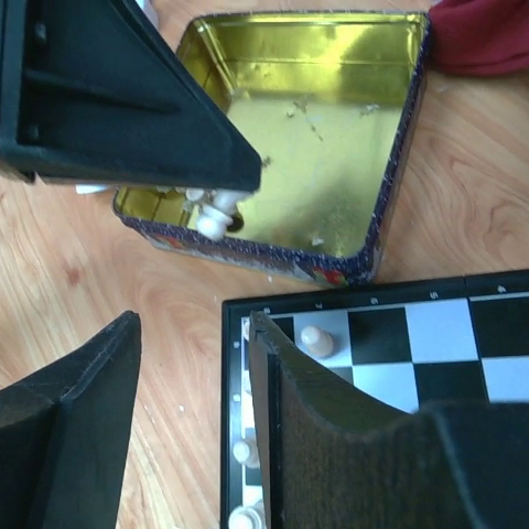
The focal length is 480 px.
Centering the tool tip on the gold tin at pixel (309, 76) calls for a sideways translation of 78 mm right.
The separation between the fingertips and the red garment at pixel (497, 35) measures 260 mm.
The approach-axis offset between the TCP and the gold tin at pixel (309, 76) is 257 mm.
Only counting the approach direction, the pawn at pixel (315, 338) is forward of the fingertip plane by 50 mm.
To reach the pawn at pixel (315, 338), the hand has to go right.
